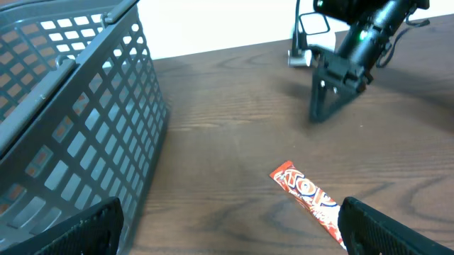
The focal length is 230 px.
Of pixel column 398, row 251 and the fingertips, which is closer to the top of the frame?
The fingertips.
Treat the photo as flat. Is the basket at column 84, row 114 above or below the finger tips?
Above.
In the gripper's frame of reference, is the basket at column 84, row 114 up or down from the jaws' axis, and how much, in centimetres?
Down: 2.1 centimeters.
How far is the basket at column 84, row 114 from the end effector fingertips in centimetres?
21.6 centimeters.
